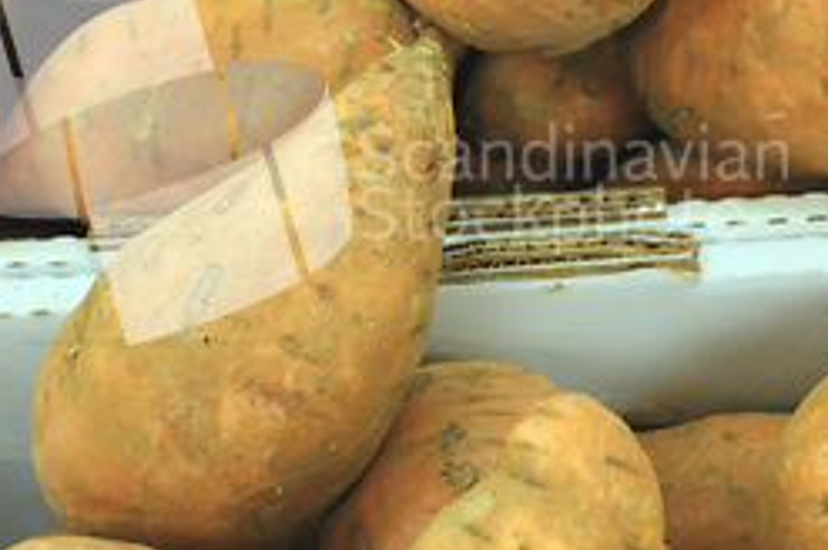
Query: The sweet potato at (263, 353) — depth?
Result: 22.0 inches
Query: Before I pick it up, is the sweet potato at (263, 353) wider than 2 inches?
Result: yep
